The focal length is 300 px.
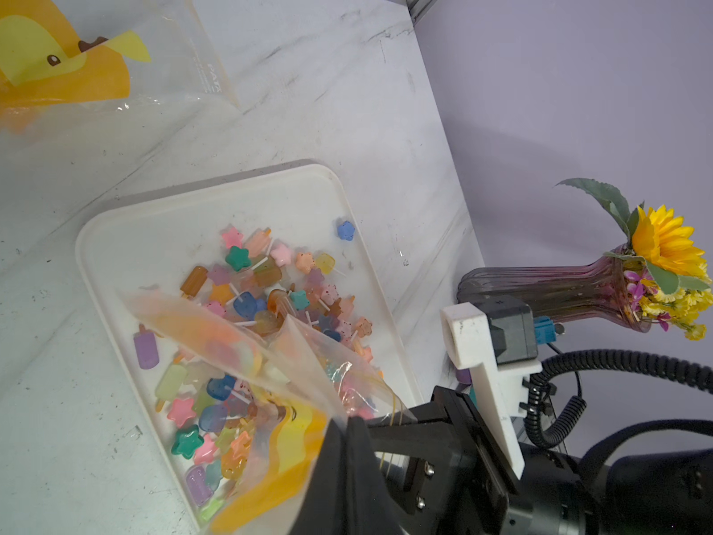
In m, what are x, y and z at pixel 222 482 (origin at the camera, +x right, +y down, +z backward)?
(-0.119, 0.177, -0.265)

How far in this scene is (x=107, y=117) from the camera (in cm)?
25.9

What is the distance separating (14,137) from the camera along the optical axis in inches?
8.75

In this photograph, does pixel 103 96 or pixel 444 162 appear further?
pixel 444 162

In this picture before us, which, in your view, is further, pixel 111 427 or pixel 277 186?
pixel 277 186

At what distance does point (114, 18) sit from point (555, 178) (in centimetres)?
61.1

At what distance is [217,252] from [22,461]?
0.622ft

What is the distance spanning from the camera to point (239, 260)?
0.291 m

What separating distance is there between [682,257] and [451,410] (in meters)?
0.299

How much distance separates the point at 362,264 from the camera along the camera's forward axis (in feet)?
1.296

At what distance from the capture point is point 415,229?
46.8 cm

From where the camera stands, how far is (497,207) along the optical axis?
0.591m

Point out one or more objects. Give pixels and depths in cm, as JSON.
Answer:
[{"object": "spare bag", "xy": [91, 69], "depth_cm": 21.5}]

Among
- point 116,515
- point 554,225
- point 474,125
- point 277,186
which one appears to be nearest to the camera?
point 116,515

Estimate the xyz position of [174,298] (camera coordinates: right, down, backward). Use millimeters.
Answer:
(-163, 26, -265)

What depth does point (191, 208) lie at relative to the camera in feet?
0.938

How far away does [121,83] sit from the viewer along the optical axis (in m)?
0.227

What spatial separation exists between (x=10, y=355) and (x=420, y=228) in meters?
0.453
